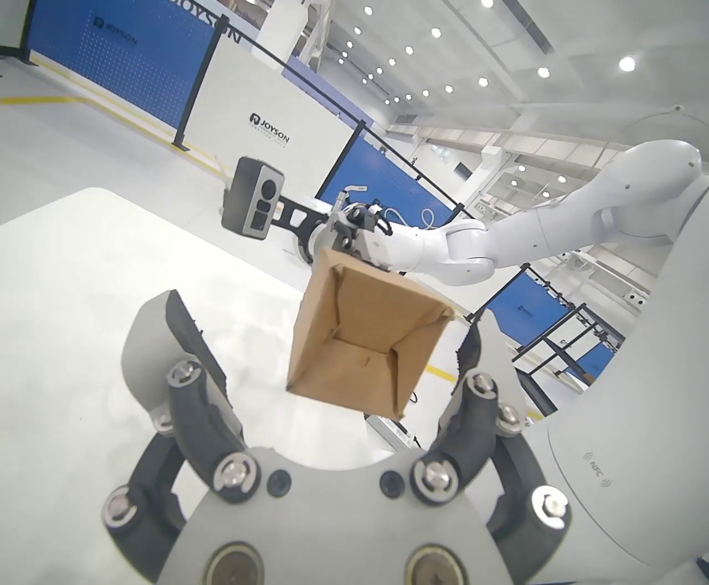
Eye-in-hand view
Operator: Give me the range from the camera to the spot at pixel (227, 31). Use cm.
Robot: 208.5 cm.
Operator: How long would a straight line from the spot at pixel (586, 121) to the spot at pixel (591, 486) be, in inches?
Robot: 245.8 in.
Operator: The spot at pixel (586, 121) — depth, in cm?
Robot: 403.6 cm.
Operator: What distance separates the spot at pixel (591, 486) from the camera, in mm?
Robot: 268 mm.
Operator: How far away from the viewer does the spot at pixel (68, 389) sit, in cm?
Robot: 24.1 cm.
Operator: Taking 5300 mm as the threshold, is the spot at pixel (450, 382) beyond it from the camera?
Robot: No.
